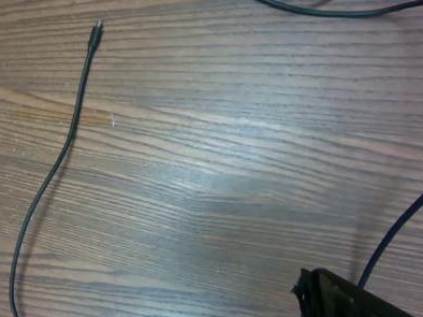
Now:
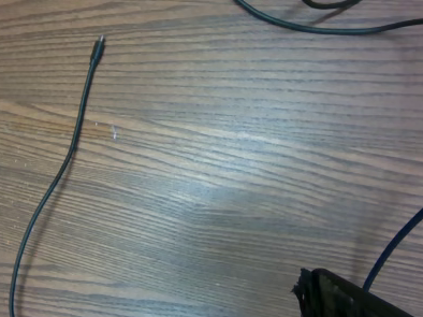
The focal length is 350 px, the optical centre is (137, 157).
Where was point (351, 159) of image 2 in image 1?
[353, 144]
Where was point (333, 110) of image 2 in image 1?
[334, 94]
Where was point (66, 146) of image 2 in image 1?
[64, 134]
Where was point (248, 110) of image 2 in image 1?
[248, 95]
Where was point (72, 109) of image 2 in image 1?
[70, 96]
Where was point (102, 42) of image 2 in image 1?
[100, 28]
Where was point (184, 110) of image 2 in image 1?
[183, 96]
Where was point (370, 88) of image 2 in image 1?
[373, 72]
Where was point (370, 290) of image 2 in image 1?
[371, 278]
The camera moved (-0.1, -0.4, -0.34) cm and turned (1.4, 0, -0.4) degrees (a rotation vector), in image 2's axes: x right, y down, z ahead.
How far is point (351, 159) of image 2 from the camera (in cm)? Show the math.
In image 1: (353, 144)
Lens distortion: small
Without the rotation = (353, 144) rotated by (-1.4, 0, 0.4) degrees = (353, 154)
Parallax in y = 154 - 159 = -5 px, too small to triangulate
Depth by eye ≈ 30.1 cm
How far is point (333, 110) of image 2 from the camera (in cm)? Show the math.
In image 1: (334, 94)
Lens distortion: small
Without the rotation = (334, 94) rotated by (-1.4, 0, 0.4) degrees = (334, 104)
Parallax in y = 104 - 110 = -6 px, too small to triangulate
Depth by eye ≈ 30.8 cm
